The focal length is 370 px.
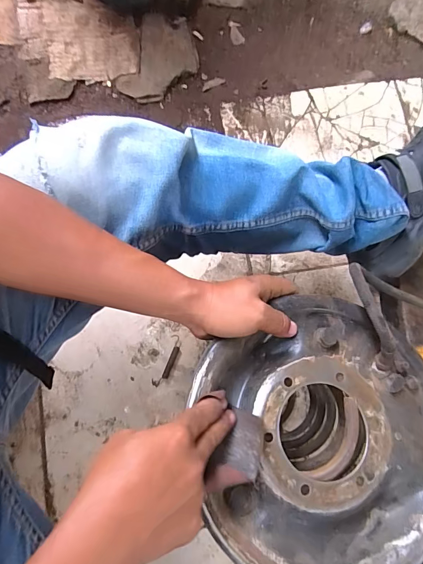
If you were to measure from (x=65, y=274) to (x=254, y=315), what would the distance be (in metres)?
0.172

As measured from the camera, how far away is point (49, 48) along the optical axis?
77.9 cm

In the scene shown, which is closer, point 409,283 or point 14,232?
point 14,232

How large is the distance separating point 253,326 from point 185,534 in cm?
17.4

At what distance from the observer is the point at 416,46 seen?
32.91 inches

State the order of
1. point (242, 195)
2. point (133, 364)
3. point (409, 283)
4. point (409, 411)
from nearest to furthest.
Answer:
point (409, 411)
point (242, 195)
point (409, 283)
point (133, 364)

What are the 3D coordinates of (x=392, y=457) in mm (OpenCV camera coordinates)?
(180, 176, 362)

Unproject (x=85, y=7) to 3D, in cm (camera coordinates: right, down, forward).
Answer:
(-27.0, -58.4, 81.1)

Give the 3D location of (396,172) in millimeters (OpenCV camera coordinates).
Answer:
(238, -138, 478)

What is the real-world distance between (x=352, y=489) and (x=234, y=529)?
11.9 centimetres

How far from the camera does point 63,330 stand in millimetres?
389

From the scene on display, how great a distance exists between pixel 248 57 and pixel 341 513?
0.867 metres

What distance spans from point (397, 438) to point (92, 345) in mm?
497

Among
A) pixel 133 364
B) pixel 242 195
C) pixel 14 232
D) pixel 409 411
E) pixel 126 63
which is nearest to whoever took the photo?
pixel 14 232

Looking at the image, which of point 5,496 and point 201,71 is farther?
point 201,71

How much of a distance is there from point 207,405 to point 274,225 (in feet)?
0.776

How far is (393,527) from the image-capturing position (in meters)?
0.346

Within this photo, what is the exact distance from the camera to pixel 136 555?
0.222 meters

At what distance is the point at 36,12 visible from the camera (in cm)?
79.2

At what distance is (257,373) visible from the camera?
1.258 ft

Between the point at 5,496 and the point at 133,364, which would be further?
the point at 133,364

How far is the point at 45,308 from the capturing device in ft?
1.226

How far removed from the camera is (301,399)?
652mm
